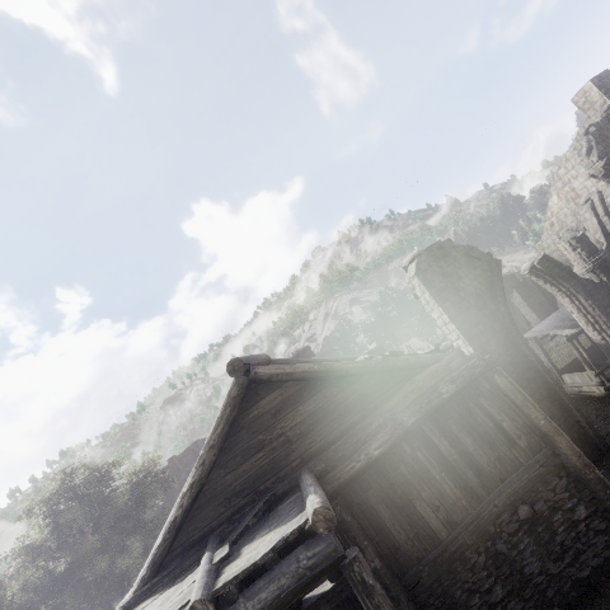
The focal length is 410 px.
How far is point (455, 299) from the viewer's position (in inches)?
511

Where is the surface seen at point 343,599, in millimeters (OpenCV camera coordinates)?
(798, 5858, 8072)

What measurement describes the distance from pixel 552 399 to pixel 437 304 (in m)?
4.65

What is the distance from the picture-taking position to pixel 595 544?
818cm

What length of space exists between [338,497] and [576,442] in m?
8.33

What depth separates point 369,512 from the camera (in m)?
8.63

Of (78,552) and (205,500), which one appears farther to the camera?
(78,552)

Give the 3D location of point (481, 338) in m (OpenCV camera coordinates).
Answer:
(5.64, 1.09, 12.64)

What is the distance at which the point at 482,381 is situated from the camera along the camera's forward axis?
30.3 feet

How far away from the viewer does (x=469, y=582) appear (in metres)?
8.14

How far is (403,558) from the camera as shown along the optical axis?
833 cm

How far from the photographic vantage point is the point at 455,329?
12653 millimetres

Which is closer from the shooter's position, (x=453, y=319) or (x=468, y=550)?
(x=468, y=550)

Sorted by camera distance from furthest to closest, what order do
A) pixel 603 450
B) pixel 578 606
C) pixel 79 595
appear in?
pixel 79 595
pixel 603 450
pixel 578 606

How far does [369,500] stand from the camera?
870 cm

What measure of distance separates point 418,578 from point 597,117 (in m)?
21.6

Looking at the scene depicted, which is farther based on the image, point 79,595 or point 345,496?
point 79,595

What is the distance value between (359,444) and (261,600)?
358cm

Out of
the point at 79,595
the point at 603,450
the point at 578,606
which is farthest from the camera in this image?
the point at 79,595

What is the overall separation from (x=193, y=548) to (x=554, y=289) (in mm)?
14039

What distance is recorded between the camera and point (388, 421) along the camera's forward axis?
9094mm

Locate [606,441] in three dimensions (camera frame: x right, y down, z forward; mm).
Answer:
(9888, 4485, 12734)

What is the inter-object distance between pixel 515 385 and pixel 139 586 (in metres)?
9.11
